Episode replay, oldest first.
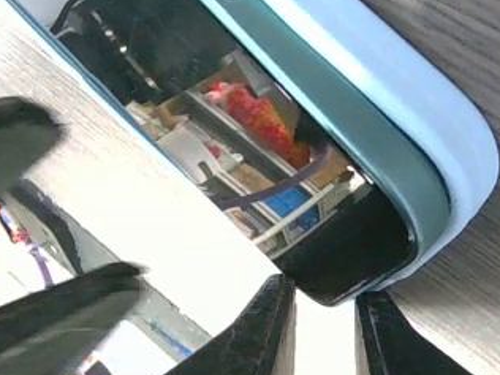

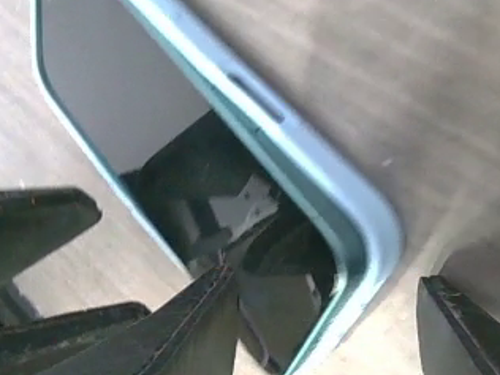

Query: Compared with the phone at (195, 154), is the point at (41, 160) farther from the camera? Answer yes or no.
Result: yes
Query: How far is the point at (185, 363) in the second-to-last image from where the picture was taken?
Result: 3.5 inches
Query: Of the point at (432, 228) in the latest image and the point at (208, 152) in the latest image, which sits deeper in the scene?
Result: the point at (208, 152) in the latest image
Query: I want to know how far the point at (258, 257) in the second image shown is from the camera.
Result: 6.8 inches
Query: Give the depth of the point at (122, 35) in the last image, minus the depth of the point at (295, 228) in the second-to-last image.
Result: 2.9 inches
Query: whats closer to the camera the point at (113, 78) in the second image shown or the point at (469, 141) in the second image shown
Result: the point at (469, 141) in the second image shown
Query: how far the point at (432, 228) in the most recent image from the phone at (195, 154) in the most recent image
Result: 3.0 inches
